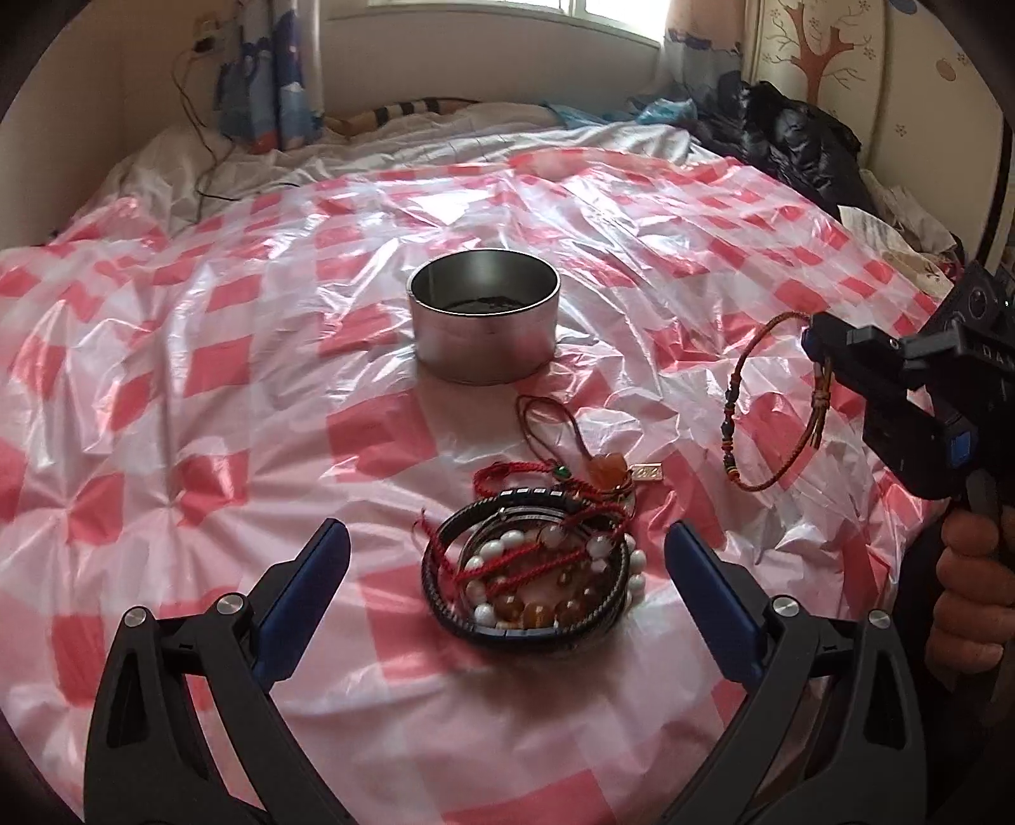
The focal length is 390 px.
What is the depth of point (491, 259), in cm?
27.0
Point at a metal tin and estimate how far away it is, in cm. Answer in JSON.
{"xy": [470, 299], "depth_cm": 27.2}
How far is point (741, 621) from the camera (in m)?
0.06
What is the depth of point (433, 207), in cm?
46.0
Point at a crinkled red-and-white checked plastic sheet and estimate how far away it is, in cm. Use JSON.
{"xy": [220, 388], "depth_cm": 22.2}
